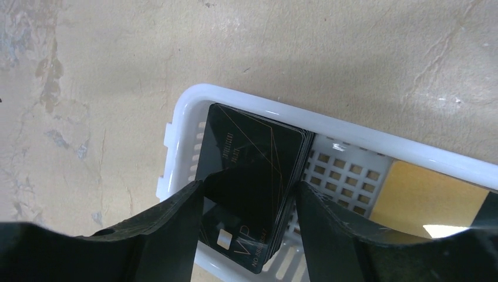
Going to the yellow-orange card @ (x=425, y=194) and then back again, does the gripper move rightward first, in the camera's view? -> Yes
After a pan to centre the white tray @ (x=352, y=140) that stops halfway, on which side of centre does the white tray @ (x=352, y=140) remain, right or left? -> Right
